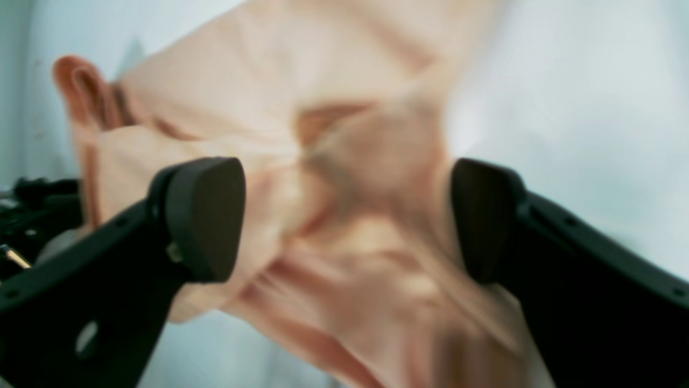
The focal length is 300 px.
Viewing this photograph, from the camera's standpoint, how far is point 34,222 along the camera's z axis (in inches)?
11.56

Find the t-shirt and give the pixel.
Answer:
(344, 178)
